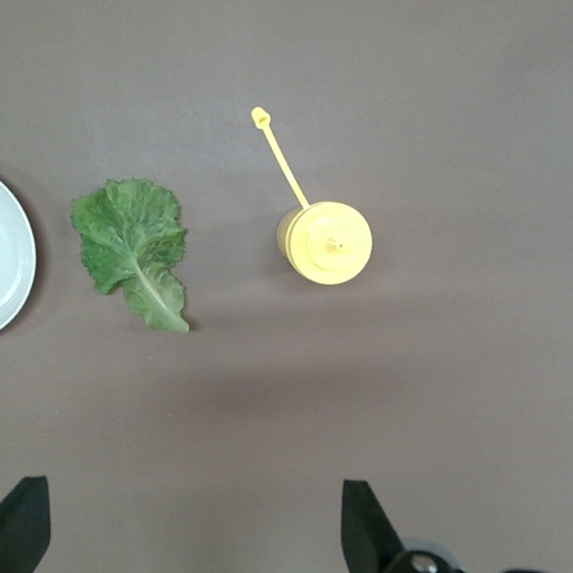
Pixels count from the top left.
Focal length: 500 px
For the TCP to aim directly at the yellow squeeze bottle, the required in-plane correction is 7.8 cm right and 8.9 cm up.
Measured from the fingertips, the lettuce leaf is 40.2 cm away.
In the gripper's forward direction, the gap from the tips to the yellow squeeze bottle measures 20.8 cm.
